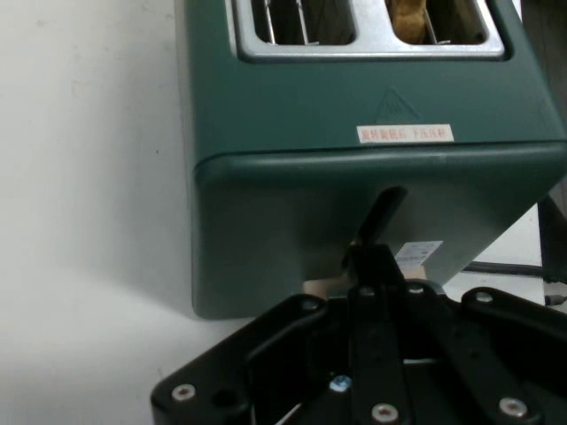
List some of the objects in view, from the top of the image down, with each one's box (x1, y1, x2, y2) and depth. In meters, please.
1. green toaster: [177, 0, 567, 319]; 0.163 m
2. bread slice: [390, 0, 426, 44]; 0.216 m

